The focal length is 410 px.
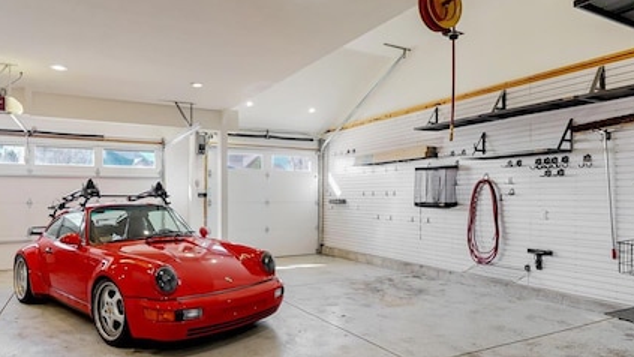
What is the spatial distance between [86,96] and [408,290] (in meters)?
5.33

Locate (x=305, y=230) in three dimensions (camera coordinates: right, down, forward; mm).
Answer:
(-320, 1192, 9337)

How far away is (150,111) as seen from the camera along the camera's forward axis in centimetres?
612

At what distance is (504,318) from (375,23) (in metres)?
3.28

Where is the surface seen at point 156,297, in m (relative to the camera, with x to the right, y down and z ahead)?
(-1.20, 0.89, 2.89)

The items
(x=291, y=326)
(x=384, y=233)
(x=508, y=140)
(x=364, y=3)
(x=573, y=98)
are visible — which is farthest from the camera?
(x=384, y=233)

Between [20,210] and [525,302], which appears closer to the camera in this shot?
[525,302]

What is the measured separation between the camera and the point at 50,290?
13.1ft

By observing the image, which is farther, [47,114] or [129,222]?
[47,114]

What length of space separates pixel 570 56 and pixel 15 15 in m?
5.84

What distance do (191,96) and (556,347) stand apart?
16.6 ft

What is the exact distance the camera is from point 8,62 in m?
4.09

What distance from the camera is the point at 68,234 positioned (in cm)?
372

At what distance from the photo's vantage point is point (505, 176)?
5.93m

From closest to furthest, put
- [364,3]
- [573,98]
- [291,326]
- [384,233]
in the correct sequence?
1. [364,3]
2. [291,326]
3. [573,98]
4. [384,233]

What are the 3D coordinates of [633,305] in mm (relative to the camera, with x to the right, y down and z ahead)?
(3290, 1347, 4671)

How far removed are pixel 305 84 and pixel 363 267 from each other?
3.57 meters

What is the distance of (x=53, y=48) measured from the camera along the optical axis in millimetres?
3754

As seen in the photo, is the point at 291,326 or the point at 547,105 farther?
the point at 547,105

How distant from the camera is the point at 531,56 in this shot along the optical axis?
570cm

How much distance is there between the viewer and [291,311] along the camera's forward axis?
4.39 metres

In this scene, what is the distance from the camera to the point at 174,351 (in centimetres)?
308

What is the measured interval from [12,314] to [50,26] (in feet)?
9.65
